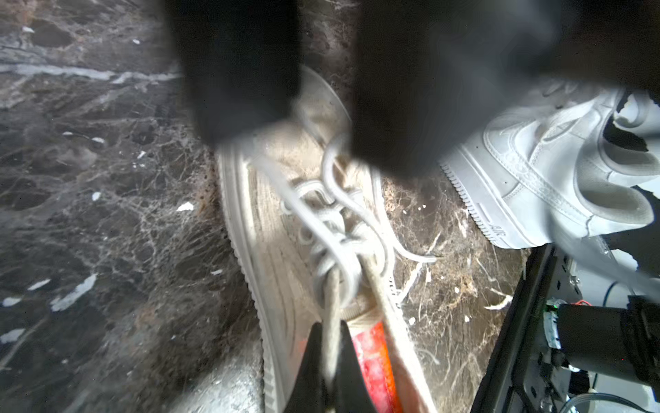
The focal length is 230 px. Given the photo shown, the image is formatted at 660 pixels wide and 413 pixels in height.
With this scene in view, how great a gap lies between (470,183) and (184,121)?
27.0 cm

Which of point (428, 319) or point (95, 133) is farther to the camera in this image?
point (428, 319)

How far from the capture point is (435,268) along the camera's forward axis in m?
0.223

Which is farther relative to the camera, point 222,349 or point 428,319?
point 428,319

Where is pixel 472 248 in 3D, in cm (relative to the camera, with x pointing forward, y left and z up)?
(25.7, -16.4, -5.0)

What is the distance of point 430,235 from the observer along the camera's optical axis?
0.230 meters

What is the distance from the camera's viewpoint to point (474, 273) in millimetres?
249

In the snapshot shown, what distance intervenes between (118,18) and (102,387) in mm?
193

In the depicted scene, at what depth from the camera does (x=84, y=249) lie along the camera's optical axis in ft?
0.372

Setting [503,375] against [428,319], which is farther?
[503,375]

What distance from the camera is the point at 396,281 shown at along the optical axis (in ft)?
0.648

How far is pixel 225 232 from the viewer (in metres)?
0.145

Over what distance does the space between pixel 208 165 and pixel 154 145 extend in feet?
0.100

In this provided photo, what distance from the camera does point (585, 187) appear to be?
19.5 centimetres

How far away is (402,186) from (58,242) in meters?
0.237

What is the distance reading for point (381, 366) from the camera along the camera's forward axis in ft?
0.304

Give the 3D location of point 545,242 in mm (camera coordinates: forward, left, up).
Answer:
(240, -230, -41)
